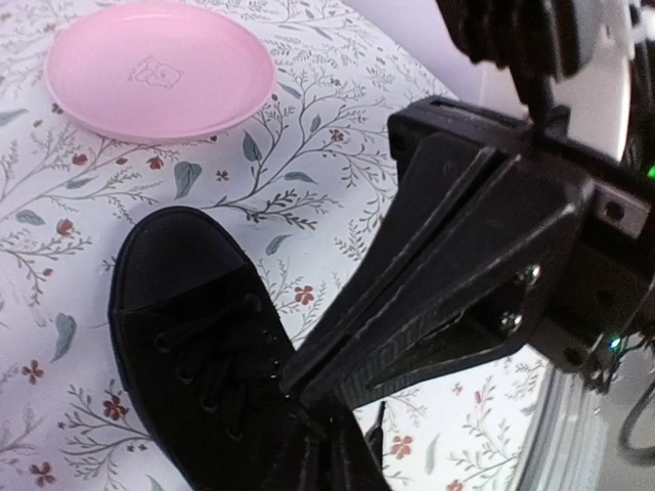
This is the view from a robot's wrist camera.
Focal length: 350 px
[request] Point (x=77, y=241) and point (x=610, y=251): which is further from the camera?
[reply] Point (x=77, y=241).
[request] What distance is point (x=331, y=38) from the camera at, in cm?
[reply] 41.5 cm.
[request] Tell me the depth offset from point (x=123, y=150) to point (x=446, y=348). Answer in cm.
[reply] -11.9 cm.
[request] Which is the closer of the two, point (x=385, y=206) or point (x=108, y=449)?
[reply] Point (x=108, y=449).
